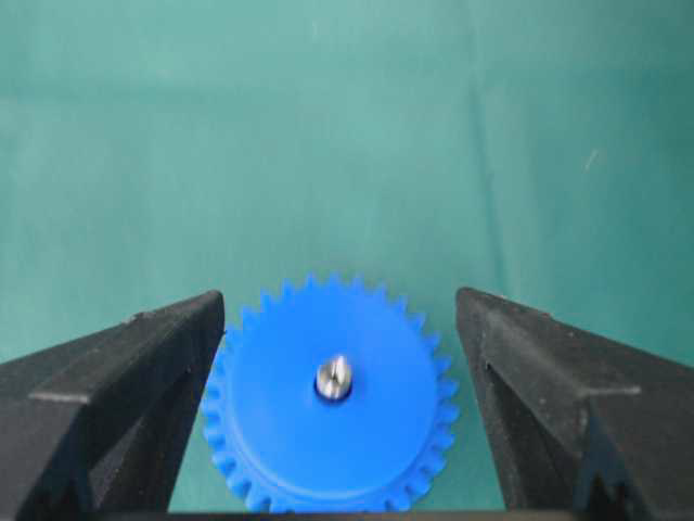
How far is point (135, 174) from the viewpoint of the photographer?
0.962 ft

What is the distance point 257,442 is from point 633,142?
0.212 metres

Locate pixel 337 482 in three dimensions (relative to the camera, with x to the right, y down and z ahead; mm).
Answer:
(-2, 67, 224)

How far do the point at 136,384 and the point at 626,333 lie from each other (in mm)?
235

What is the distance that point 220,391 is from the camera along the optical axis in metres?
0.237

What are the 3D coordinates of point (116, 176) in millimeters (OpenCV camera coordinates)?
(-94, -39, 292)

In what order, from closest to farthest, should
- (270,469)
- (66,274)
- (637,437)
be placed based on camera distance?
1. (637,437)
2. (270,469)
3. (66,274)

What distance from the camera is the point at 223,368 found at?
0.772 feet

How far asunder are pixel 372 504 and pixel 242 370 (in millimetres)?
61

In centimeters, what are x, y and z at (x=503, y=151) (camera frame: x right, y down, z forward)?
(7.0, -5.2, 30.9)

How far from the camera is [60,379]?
90 mm

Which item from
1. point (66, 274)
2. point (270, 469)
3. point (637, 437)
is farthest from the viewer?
point (66, 274)

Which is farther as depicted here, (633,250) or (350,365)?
(633,250)

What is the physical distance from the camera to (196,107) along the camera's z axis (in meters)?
0.305

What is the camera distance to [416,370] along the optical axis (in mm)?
236

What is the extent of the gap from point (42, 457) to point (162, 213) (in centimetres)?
22.3

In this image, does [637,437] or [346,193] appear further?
[346,193]

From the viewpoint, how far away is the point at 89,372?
93 mm

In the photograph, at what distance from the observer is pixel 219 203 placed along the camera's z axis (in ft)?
0.957

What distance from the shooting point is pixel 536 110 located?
316 mm

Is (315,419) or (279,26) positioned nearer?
(315,419)

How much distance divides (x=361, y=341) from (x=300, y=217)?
7.5 centimetres
